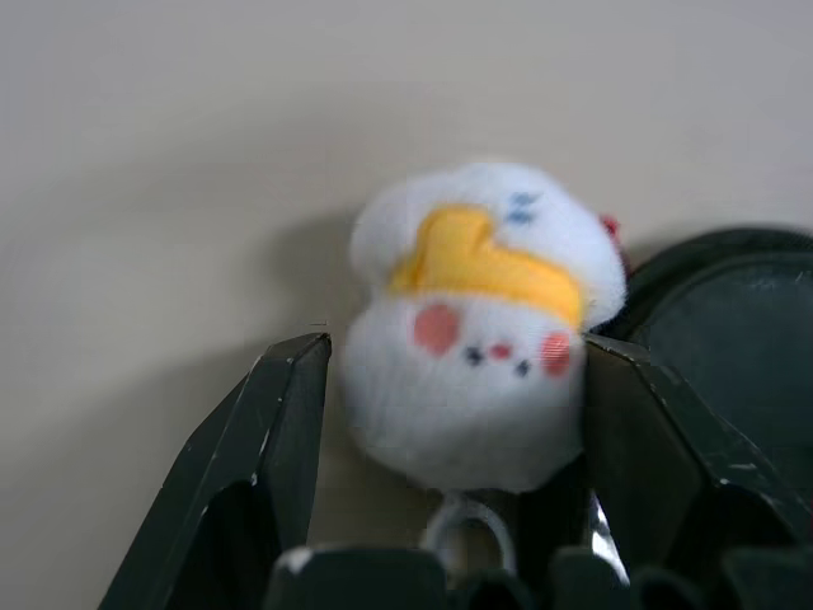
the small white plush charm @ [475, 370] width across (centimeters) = 4.3
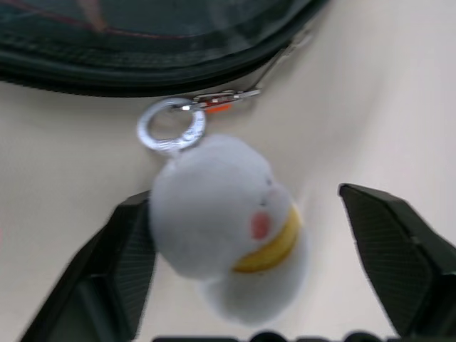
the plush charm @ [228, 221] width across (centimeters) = 4.0
